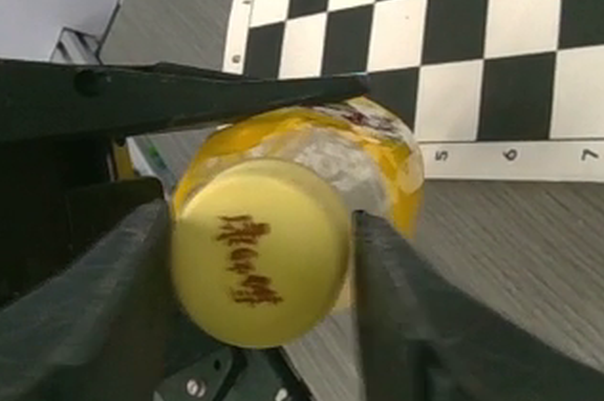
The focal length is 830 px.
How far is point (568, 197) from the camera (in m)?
0.32
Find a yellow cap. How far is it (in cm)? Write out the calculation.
Position in the image: (262, 222)
Opposite edges: (261, 159), (261, 346)
Span in the image = 346 - 159 = 187 px
True span ~ 3.2 cm
Depth = focal length * true span / span in the image = 830 * 3.2 / 187 = 14.2 cm
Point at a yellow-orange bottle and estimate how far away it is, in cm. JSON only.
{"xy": [257, 283], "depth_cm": 13.7}
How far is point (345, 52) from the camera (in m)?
0.44
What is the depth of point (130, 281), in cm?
10.6
